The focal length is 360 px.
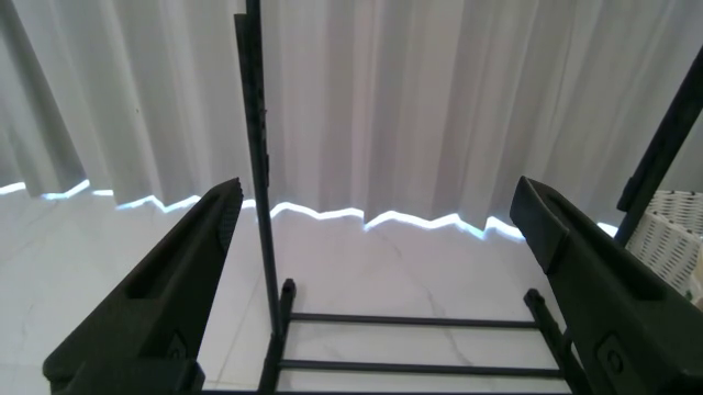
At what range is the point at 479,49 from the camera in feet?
3.515

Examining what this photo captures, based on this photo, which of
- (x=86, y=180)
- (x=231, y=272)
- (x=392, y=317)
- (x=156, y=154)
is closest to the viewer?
(x=392, y=317)

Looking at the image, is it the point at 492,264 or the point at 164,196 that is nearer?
the point at 492,264

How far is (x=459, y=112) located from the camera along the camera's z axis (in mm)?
1166

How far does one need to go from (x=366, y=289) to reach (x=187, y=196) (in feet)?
2.676

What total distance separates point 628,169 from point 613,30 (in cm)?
48.2

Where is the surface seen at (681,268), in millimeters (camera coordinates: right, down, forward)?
(549, 113, 585)

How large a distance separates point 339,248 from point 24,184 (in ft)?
4.185

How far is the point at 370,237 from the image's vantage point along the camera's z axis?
1.275 m

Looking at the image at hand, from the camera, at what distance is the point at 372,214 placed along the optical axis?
4.384 ft

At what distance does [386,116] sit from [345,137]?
15.6 centimetres

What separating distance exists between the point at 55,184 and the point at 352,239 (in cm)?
119.4

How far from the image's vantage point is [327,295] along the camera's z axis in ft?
3.385

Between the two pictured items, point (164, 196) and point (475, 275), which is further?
point (164, 196)

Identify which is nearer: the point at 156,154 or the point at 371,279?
the point at 371,279

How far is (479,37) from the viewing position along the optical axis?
1054 millimetres

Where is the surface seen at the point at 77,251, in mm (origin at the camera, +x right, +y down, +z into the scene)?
(-874, 165, 1126)

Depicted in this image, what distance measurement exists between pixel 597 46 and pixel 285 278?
1166 mm

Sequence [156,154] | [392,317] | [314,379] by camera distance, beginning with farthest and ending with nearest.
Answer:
[156,154], [392,317], [314,379]

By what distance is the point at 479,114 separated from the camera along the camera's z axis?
46.15 inches

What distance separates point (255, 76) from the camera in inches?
20.04

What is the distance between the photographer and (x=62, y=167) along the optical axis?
138.0cm

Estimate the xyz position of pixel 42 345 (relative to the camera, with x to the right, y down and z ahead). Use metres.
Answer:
(-0.739, 0.348, 0.844)
